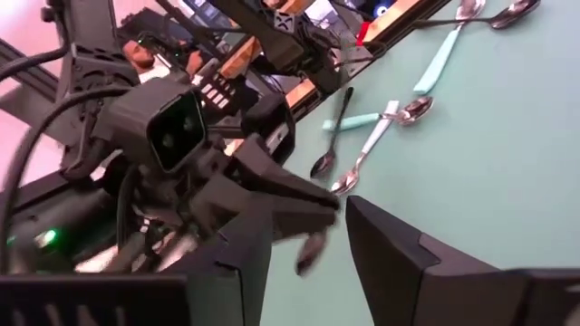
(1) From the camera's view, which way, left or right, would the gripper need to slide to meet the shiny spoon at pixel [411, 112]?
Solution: Right.
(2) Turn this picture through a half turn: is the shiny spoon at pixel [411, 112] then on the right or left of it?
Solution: Left.
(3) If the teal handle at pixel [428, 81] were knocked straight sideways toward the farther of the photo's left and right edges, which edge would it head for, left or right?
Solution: Left.
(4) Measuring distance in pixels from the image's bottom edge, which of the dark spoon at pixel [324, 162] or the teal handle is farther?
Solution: The teal handle.
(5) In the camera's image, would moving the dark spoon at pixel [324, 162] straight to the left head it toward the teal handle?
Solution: No.
